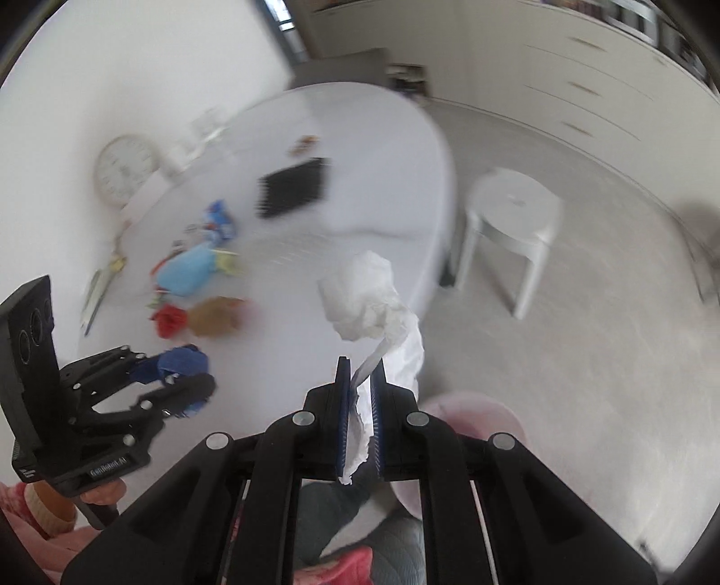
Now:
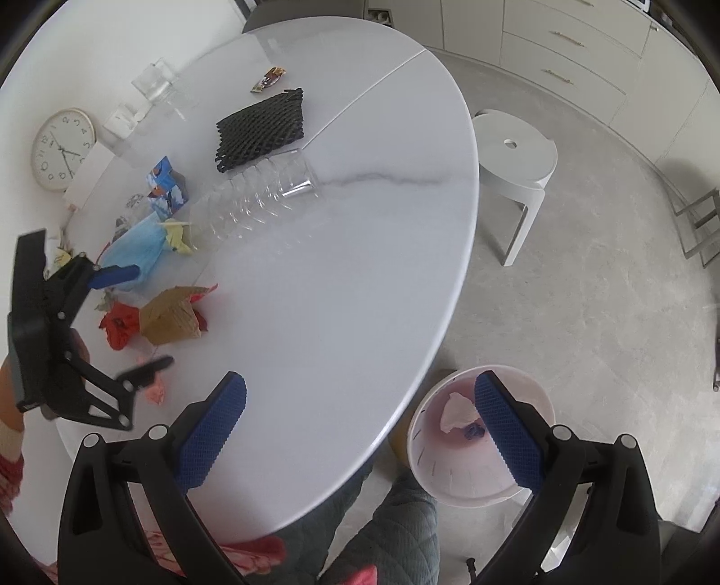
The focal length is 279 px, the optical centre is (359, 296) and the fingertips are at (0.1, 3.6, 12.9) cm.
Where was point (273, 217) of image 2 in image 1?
[296, 257]
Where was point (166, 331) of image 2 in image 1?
[208, 326]
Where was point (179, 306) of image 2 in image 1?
[222, 309]
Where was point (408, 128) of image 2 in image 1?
[399, 195]
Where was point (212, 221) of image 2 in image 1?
[251, 254]
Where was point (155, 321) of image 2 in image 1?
[201, 317]
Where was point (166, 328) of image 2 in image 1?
[209, 324]
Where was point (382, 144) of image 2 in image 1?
[378, 207]
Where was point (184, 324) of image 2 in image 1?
[223, 322]
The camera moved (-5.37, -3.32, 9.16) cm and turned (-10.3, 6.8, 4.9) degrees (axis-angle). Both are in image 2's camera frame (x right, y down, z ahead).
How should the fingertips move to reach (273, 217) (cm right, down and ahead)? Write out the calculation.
Same point in image 1: (296, 257)
Lens distortion: too large to triangulate
Depth ≈ 26.4 cm
Right of the camera ≈ -8.6 cm
Down from the camera ≈ -8.0 cm
From the fingertips = (right, down, depth) − fingertips = (-8.6, -8.0, 26.4) − (0.1, 3.6, 12.9) = (-8.7, -11.6, 13.5) cm
Between the fingers? no
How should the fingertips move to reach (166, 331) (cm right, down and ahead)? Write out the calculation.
Same point in image 1: (208, 326)
Lens distortion: large, but it mostly cancels out here
With the camera's turn undone = (208, 326) rotated by (10.3, -6.8, -4.9) degrees = (165, 291)
Shift in y = 291 − 331 = -40 px
Pixels from centre = 291 − 296 = -5 px
Depth = (focal length × move down − pixels from centre × move ahead) / shift = (279 × (-3.32) − (-5) × 9.16) / (-40) = (-926.28 − (-45.8)) / (-40) = -880.48 / (-40) = 22.0 cm
Right of the camera ≈ -18.6 cm
Down from the camera ≈ 3.4 cm
From the fingertips = (right, down, depth) − fingertips = (-18.6, 3.4, 22.0) − (0.1, 3.6, 12.9) = (-18.7, -0.2, 9.1) cm
Between the fingers? no
